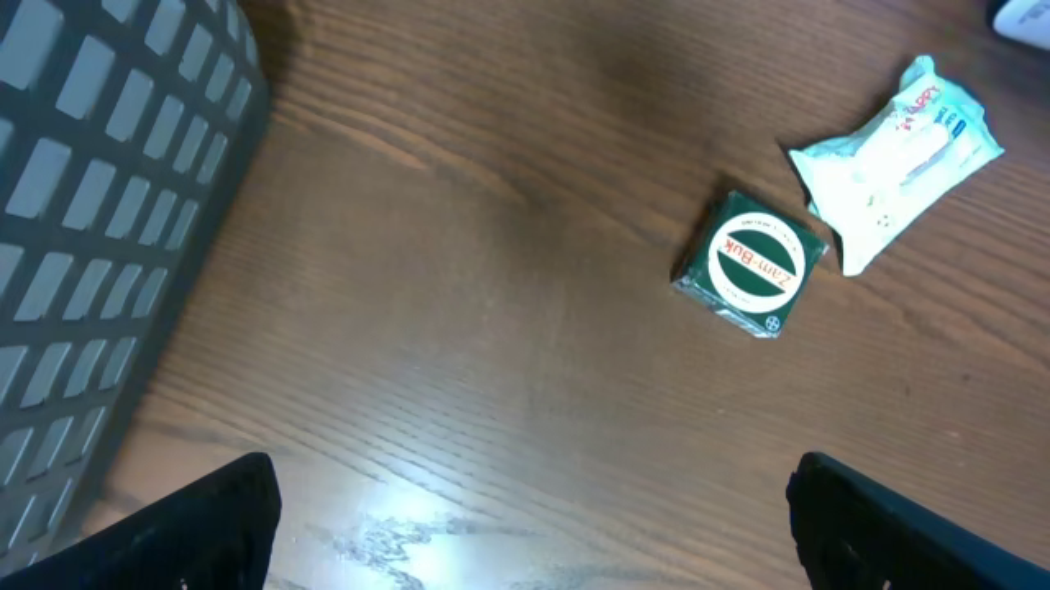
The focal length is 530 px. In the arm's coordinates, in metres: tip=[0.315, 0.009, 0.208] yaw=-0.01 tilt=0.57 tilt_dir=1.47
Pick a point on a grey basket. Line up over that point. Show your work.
Grey basket: at (136, 100)
Where the gripper would land: (503, 393)
Gap right in the image ~ -0.140 m
Gap up in the image ~ 0.116 m
Image right, in the arm's axes = (cos(yaw), sin(yaw)) = (cos(-0.01), sin(-0.01)) = (1.000, -0.010)
Image up, in the arm's axes = (-sin(yaw), cos(yaw)) = (0.010, 1.000)
Move = gap right * image right + gap up * image up = -0.140 * (1.000, -0.010) + 0.116 * (0.010, 1.000) = (-0.139, 0.117) m
New position = tip + move = (0.315, 0.009) + (-0.139, 0.117) = (0.176, 0.126) m
Distance to move = sqrt((-0.139)**2 + 0.117**2) = 0.182 m
Already lined up (within 0.02 m)? 0.182 >= 0.02, so no
